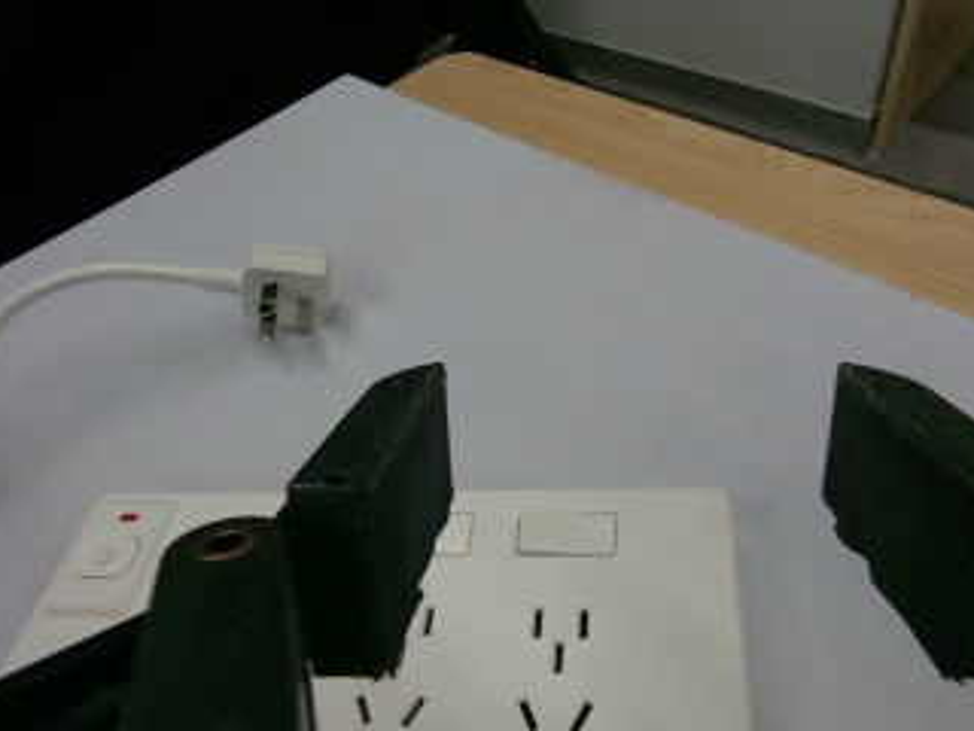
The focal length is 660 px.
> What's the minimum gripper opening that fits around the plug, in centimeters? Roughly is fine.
3
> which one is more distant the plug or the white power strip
plug
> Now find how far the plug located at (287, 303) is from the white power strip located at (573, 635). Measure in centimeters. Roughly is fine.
20
